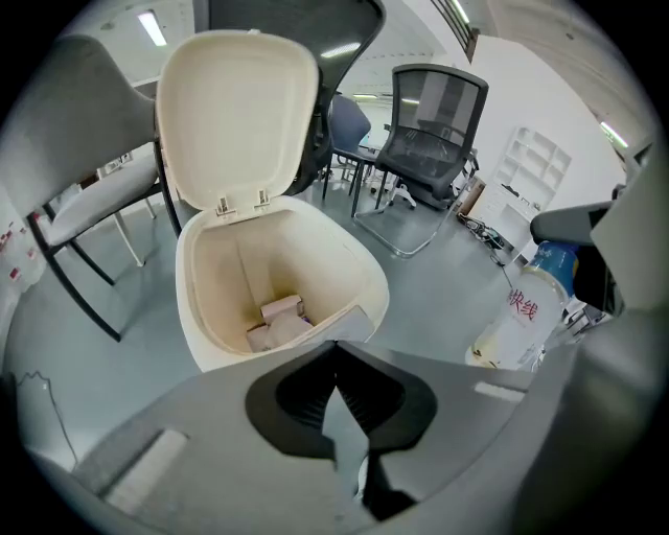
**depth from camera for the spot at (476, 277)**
around 96.3 cm

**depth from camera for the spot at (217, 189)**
around 19.8 cm

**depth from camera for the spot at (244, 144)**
around 18.2 cm

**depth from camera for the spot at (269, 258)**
around 31.1 cm

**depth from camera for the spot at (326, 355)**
around 9.1 cm

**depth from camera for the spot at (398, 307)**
around 65.4 cm

